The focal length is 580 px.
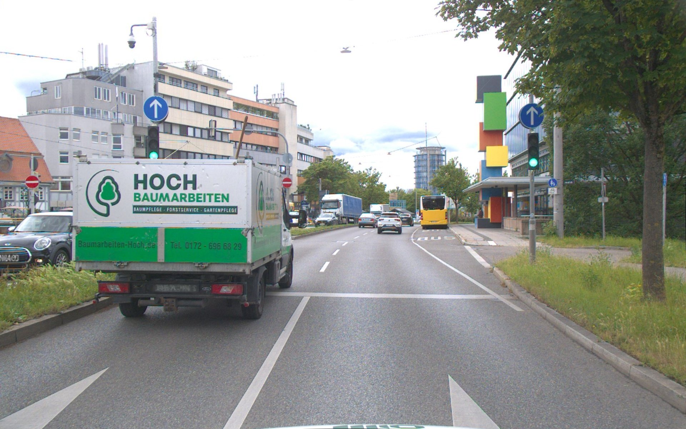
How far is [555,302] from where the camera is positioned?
8.79 meters

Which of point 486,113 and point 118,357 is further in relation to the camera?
point 486,113

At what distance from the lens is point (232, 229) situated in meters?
6.23

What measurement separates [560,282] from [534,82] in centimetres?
361

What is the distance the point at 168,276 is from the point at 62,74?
79.6 meters

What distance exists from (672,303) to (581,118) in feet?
9.86

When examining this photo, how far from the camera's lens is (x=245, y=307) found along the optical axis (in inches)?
273

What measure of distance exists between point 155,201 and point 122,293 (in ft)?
3.80

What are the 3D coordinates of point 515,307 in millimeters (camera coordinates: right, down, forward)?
(2727, 1497, 9416)

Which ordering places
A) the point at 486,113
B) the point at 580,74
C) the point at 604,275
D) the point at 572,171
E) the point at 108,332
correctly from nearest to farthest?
the point at 108,332 < the point at 580,74 < the point at 604,275 < the point at 572,171 < the point at 486,113

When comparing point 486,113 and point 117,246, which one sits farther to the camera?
point 486,113

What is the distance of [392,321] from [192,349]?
288 centimetres

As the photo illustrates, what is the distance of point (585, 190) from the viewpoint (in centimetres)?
3052

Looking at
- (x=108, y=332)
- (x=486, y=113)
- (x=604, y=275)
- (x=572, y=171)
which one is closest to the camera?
(x=108, y=332)

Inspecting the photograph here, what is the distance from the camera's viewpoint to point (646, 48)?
798cm

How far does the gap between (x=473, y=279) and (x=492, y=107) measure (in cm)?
3659

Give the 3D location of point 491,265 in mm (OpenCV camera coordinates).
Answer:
(4131, 1495, 16731)

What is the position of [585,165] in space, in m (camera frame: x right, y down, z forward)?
(12.26, -2.25, 29.82)

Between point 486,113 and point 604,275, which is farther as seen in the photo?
point 486,113

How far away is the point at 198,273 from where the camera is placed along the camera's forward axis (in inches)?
247

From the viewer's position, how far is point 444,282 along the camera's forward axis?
12809 millimetres

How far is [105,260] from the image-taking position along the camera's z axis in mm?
6247

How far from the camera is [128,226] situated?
20.5ft
